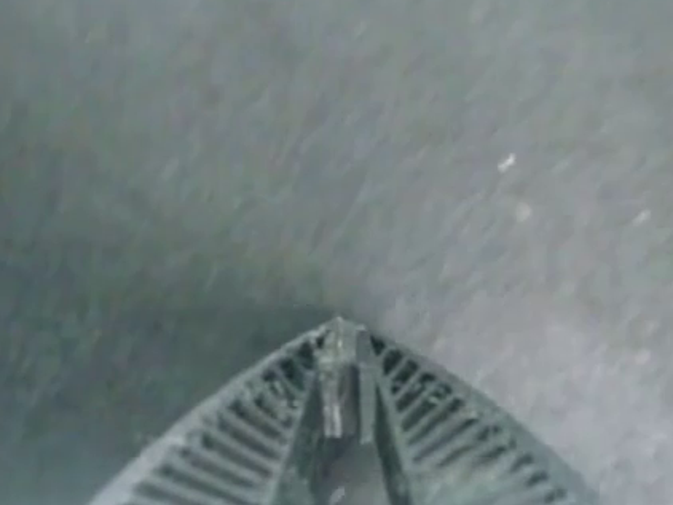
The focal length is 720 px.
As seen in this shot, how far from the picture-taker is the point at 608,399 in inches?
5.49

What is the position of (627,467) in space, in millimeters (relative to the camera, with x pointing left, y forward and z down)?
(-56, 140, 42)

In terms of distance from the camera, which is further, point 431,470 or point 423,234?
point 423,234

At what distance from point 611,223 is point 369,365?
57mm

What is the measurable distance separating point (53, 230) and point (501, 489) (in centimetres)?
9.2

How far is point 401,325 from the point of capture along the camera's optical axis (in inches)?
5.51

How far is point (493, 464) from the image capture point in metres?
0.100

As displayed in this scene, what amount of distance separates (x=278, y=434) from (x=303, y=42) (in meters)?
0.073

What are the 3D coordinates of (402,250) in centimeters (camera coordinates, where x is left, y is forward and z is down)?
(-1.3, 13.9, 0.0)

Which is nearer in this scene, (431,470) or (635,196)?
(431,470)

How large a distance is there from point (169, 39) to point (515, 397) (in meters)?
0.095

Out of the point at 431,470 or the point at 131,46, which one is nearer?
the point at 431,470

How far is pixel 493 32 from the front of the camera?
5.46 inches

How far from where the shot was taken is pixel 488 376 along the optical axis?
140mm

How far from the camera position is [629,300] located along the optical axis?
140 mm

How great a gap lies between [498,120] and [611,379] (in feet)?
0.182

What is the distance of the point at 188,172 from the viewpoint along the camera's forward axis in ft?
0.456

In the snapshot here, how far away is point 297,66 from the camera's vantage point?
13.8 centimetres

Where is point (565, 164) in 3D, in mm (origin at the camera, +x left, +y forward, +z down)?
(-45, 140, -17)

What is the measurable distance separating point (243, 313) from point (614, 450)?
0.076 metres

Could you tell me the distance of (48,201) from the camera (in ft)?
0.451
